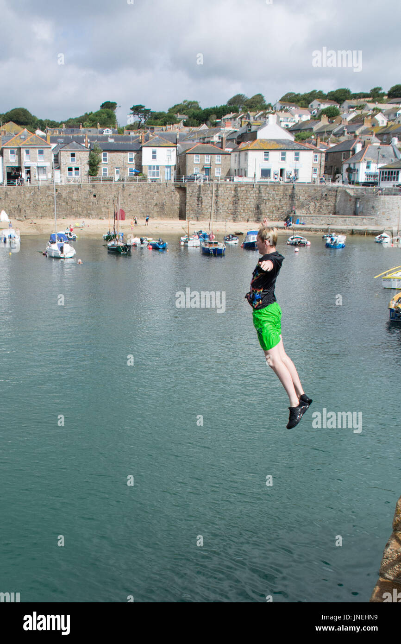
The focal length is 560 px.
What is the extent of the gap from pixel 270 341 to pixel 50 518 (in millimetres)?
10333

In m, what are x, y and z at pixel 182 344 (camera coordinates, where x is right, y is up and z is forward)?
(-0.93, -1.14, 28.92)

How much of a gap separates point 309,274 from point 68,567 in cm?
4222

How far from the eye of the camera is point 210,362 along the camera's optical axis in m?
26.2

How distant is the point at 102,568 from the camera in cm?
1302

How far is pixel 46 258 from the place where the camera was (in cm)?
5719

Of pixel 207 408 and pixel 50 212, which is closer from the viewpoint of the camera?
pixel 207 408

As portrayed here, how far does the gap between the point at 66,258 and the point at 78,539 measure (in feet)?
149

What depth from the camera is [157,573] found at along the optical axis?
42.2ft

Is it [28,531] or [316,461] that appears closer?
[28,531]

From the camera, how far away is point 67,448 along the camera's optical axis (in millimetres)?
18219

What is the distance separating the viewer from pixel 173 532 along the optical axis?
14305 mm

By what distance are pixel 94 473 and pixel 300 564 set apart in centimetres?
680

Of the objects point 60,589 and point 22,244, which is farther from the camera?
point 22,244

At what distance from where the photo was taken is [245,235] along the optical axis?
77562 millimetres

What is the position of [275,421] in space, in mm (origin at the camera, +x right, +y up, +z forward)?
(2741, -3634, 20266)

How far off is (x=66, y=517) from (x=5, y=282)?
32.2 meters

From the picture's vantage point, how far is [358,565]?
13227 millimetres

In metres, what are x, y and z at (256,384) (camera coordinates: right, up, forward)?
(2.36, -2.65, 23.50)

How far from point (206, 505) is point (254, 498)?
1.39 metres

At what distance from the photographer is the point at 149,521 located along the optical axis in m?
14.7

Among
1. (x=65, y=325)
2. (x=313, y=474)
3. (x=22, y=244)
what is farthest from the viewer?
(x=22, y=244)
